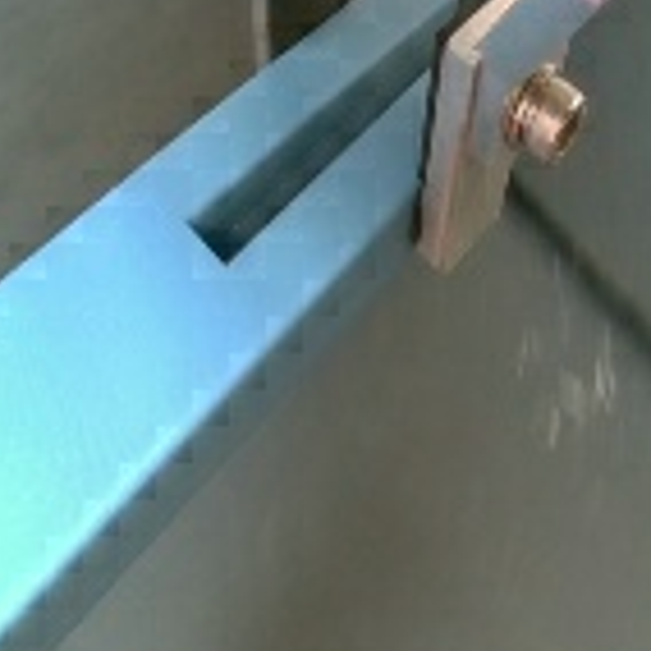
Input: What depth would a depth sensor at the camera report for point column 314, row 524?
A: 19.5cm B: 29.5cm C: 12.9cm D: 44.7cm
Output: B: 29.5cm
Input: From point column 304, row 396, how far is point column 20, row 346?
A: 58.1cm B: 96.4cm C: 35.0cm D: 21.1cm
Output: D: 21.1cm
Input: What's the front-to-back distance from point column 378, row 89 to point column 557, row 281, relative to the camera?
A: 18.9cm B: 36.7cm C: 9.7cm D: 71.5cm
Output: A: 18.9cm
Input: Between point column 364, row 506 and point column 314, row 524, what's the distance?
A: 4.0cm B: 2.2cm
Output: B: 2.2cm
Input: Between point column 199, row 446 and point column 378, row 89, what's the distance?
A: 7.4cm B: 4.5cm C: 1.7cm D: 2.8cm
Output: A: 7.4cm
Input: I'm checking: point column 304, row 396 further than 14cm from the camera?
A: No B: Yes
Output: B: Yes
Input: Compare the depth of point column 364, row 506 and point column 199, row 446. Which is farther?
A: point column 364, row 506 B: point column 199, row 446
Output: A: point column 364, row 506
